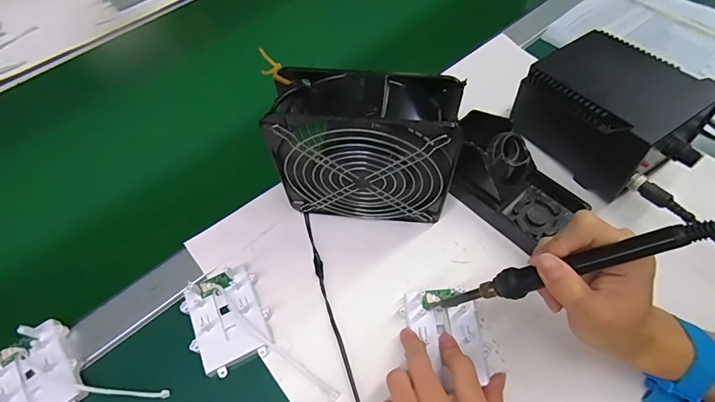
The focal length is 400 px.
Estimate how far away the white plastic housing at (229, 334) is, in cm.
35.1
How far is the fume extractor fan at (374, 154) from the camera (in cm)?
35.3
